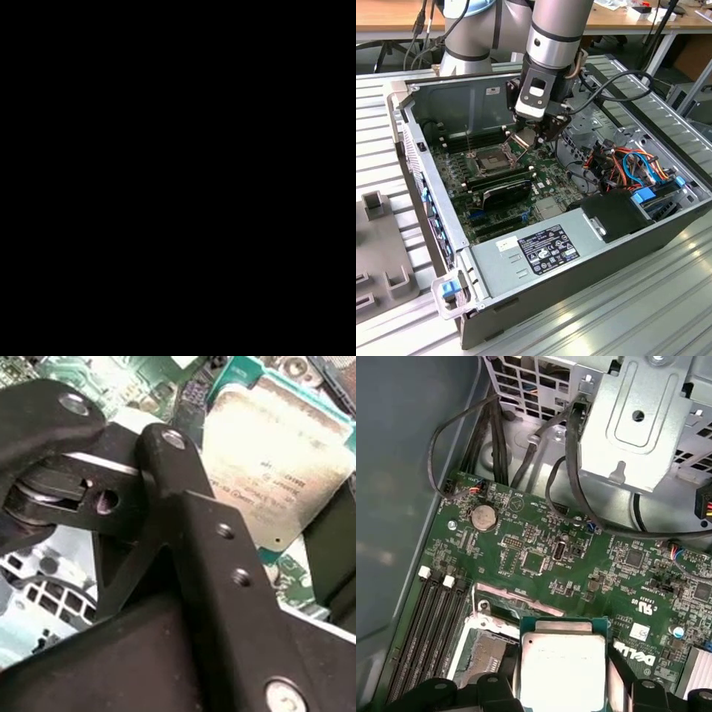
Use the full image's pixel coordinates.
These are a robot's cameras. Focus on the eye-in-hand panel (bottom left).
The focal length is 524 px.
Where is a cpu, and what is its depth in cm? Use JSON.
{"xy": [276, 456], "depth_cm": 14.5}
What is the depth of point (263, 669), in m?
0.07
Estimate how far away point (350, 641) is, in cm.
9.9
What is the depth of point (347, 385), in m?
0.21
